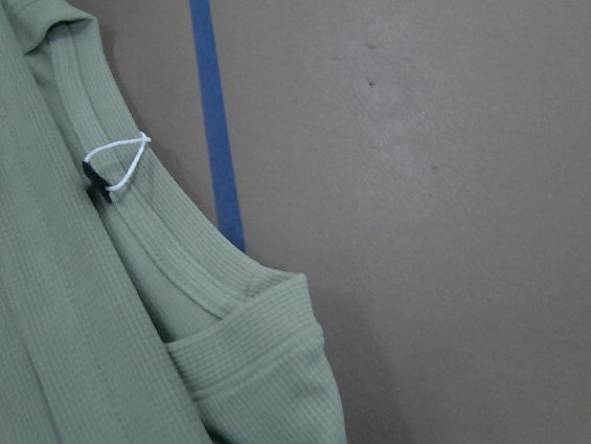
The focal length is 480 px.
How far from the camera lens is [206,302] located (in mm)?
183

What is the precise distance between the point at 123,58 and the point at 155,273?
11.3 centimetres

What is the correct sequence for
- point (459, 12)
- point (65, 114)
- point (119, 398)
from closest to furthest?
1. point (119, 398)
2. point (65, 114)
3. point (459, 12)

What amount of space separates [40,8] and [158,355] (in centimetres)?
18.1

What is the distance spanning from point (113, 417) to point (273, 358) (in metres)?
0.06

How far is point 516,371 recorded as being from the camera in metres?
0.18

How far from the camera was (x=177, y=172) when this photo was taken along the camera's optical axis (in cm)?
21.1

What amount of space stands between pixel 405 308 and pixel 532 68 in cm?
13.1

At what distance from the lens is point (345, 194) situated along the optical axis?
0.675 feet

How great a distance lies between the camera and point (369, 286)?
0.19m

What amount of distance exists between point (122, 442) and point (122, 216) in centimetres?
8.6

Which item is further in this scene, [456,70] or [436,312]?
[456,70]

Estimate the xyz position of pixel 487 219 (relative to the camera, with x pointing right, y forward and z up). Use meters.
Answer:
(0.079, 0.200, 0.001)

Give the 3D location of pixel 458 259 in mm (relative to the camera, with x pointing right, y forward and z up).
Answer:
(65, 194, -15)

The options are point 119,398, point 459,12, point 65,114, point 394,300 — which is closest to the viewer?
point 119,398

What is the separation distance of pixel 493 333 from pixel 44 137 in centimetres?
19.7

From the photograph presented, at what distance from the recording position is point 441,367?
179mm

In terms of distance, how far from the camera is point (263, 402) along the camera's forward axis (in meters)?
0.16

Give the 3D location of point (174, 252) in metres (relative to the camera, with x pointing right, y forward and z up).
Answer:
(-0.048, 0.192, -0.012)

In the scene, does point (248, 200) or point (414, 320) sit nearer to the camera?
point (414, 320)

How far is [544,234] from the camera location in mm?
197

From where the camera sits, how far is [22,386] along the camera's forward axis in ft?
0.56
